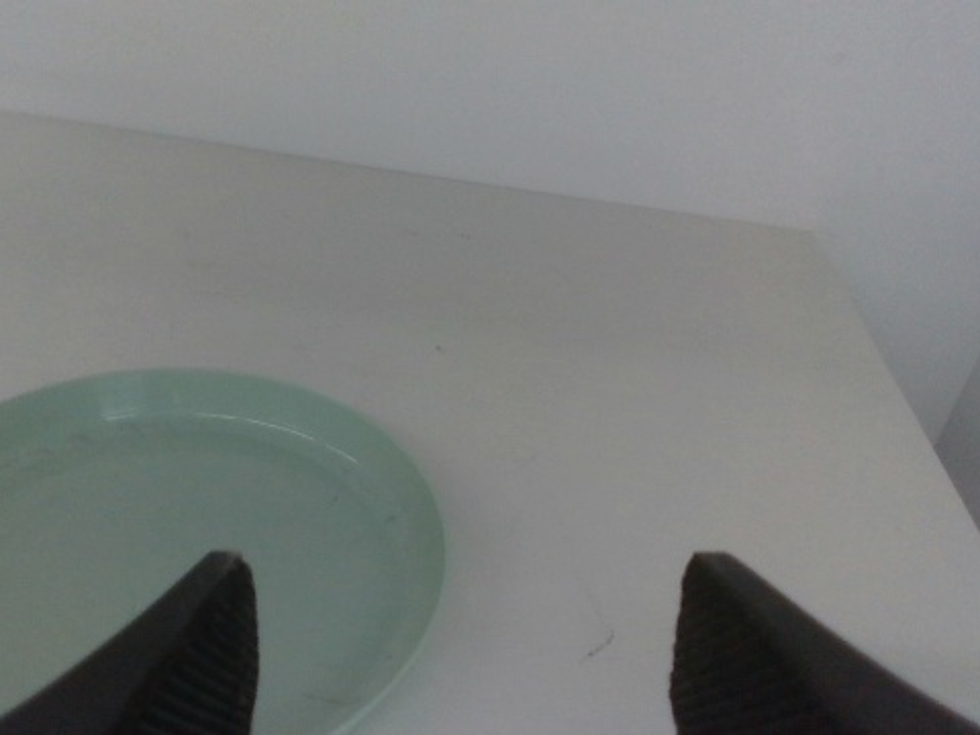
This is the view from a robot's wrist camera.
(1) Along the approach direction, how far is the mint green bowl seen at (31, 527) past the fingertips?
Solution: Roughly 0.179 meters.
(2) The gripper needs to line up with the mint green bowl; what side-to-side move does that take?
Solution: Left 0.143 meters.
